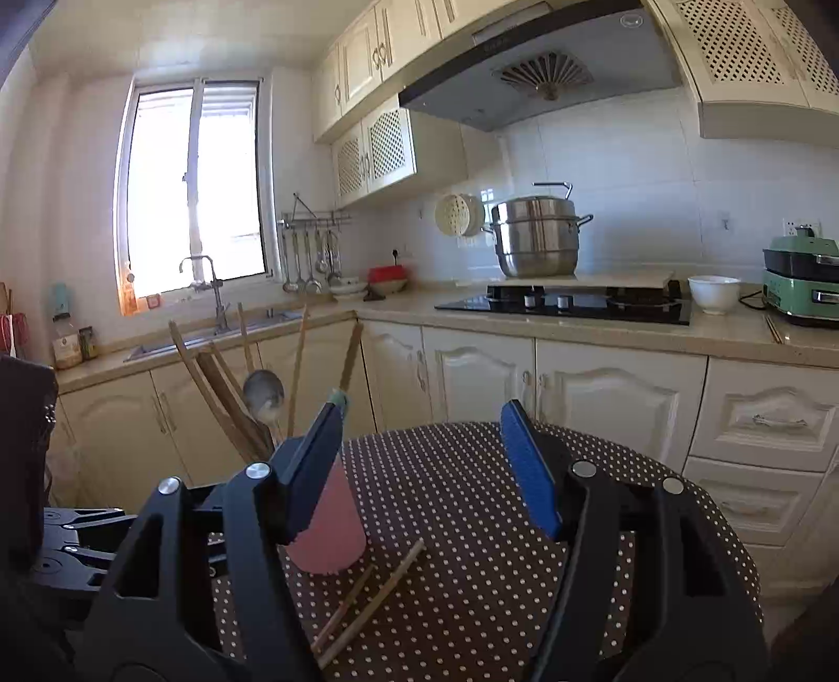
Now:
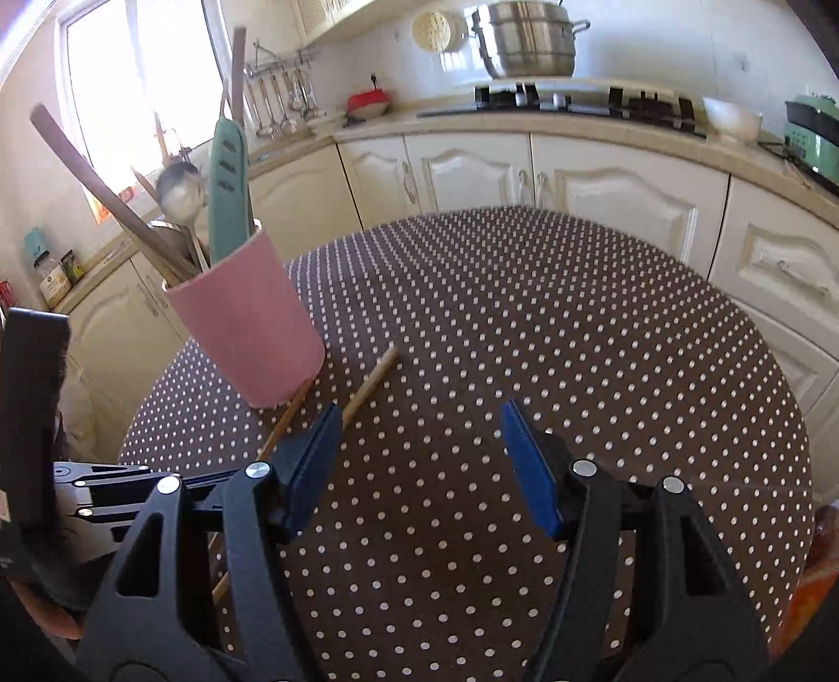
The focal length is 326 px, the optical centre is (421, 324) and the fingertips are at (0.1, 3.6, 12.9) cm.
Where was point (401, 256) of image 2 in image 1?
[425, 465]
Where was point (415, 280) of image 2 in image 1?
[439, 489]
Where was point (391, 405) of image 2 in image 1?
[423, 583]
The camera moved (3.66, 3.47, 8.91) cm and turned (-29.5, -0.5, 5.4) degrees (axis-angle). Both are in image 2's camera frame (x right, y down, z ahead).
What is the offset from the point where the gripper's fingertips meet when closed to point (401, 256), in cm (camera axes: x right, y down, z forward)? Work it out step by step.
Same point in image 1: (425, 465)
Lens distortion: too large to triangulate
Depth by eye ≈ 33.2 cm
Right of the camera = (x - centre x) * depth / focal length = (401 - 421) * 33.2 / 326 = -2.0 cm
Down from the camera = (y - centre y) * depth / focal length = (256 - 324) * 33.2 / 326 = -6.9 cm
Offset = (right, down, depth) - fingertips = (-2.0, -6.9, 33.2) - (0.1, 3.6, 12.9) = (-2.1, -10.5, 20.3) cm
Would the fingertips close on that exact spot? no
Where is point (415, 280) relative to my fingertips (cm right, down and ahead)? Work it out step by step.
Same point in image 1: (439, 489)
Lens distortion: too large to triangulate
Depth by eye ≈ 29.1 cm
Right of the camera = (x - centre x) * depth / focal length = (415 - 421) * 29.1 / 326 = -0.5 cm
Down from the camera = (y - centre y) * depth / focal length = (280 - 324) * 29.1 / 326 = -3.9 cm
Offset = (right, down, depth) - fingertips = (-0.5, -3.9, 29.1) - (0.1, 3.6, 12.9) = (-0.6, -7.5, 16.2) cm
Would the fingertips close on that exact spot? no
